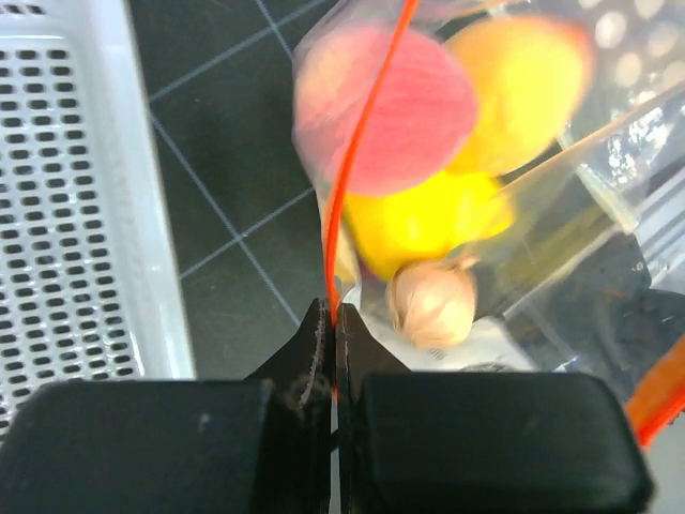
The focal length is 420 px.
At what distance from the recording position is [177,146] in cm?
28.4

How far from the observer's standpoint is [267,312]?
0.32 metres

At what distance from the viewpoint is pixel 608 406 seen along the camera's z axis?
3.3 cm

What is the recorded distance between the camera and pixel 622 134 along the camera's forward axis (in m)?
0.39

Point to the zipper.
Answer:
(359,140)

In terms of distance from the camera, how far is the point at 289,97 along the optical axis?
30.1 centimetres

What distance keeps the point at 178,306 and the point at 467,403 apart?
0.647ft

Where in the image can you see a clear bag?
(557, 229)

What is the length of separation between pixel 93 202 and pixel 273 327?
15.1 centimetres

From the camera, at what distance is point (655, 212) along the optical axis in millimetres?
417

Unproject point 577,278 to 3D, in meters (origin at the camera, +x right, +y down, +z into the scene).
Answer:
(0.220, 0.018, 0.392)

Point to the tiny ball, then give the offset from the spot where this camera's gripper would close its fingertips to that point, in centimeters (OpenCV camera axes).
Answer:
(430,303), offset (4.9, 0.5, 6.9)

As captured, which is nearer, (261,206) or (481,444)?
(481,444)

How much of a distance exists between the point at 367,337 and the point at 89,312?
0.26m

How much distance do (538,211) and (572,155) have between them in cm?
5.8

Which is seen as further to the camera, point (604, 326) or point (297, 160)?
point (604, 326)

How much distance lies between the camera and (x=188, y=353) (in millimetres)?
213

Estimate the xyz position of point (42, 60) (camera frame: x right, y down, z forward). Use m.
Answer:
(-0.184, -0.121, 0.254)

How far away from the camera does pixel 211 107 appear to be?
0.939ft

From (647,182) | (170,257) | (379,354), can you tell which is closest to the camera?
(379,354)
